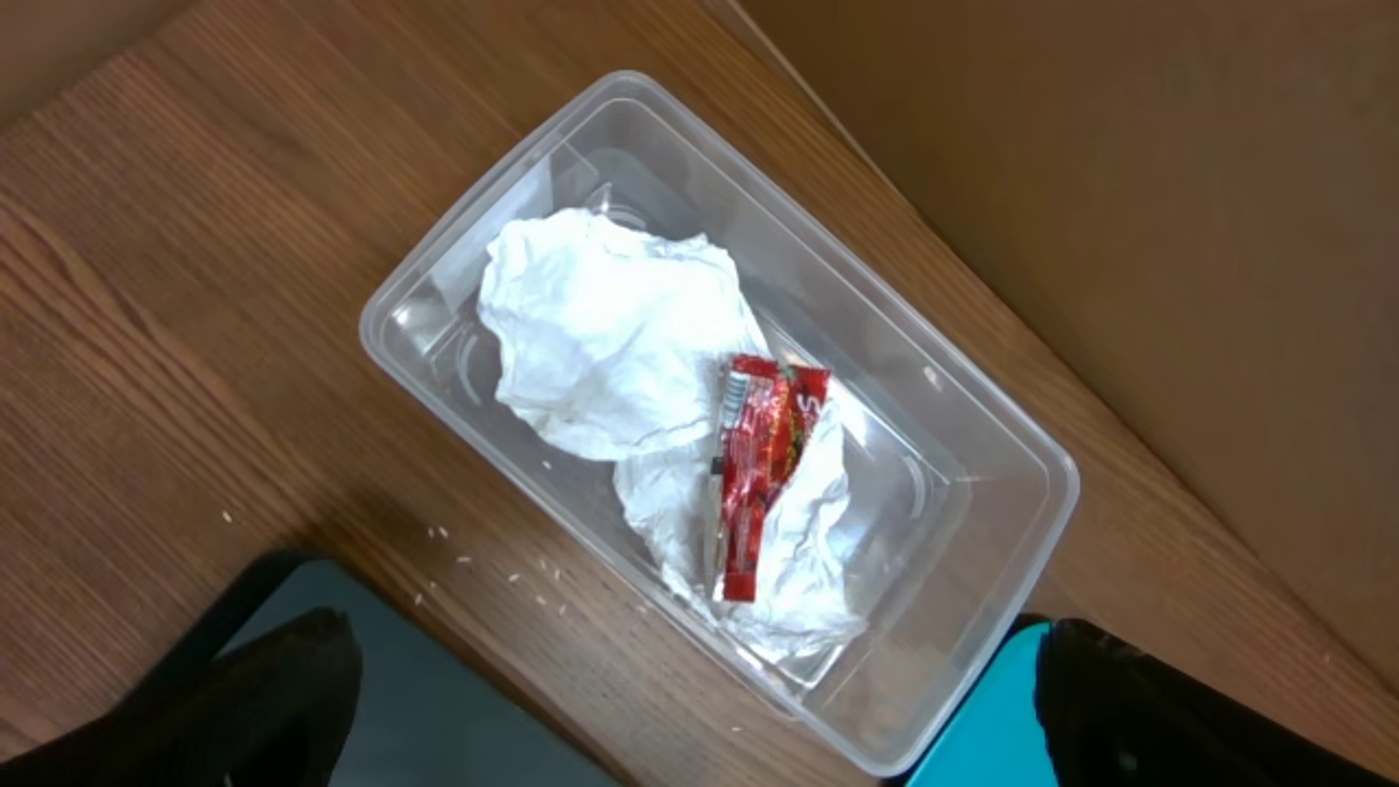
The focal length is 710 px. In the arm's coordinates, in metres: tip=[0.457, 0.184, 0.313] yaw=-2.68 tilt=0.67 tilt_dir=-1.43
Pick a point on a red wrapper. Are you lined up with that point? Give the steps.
Red wrapper: at (774, 394)
Spot straight below the gripper: (558, 547)
Offset right in the picture ≈ 0.114 m
Offset up in the picture ≈ 0.087 m
Picture right, in the arm's axes = (cos(yaw), sin(yaw)) = (cos(-2.68), sin(-2.68)) = (-0.895, -0.445)
Picture up, in the arm's axes = (-sin(yaw), cos(yaw)) = (0.445, -0.895)
Move = offset right × picture right + offset up × picture up = 0.114 × (-0.895, -0.445) + 0.087 × (0.445, -0.895) = (-0.063, -0.129) m
Target = tip + move = (0.457, 0.184) + (-0.063, -0.129) = (0.394, 0.055) m
Length of the move = √((-0.063)² + (-0.129)²) = 0.144 m
Lined up (within 0.02 m)? 0.144 ≥ 0.02, so no
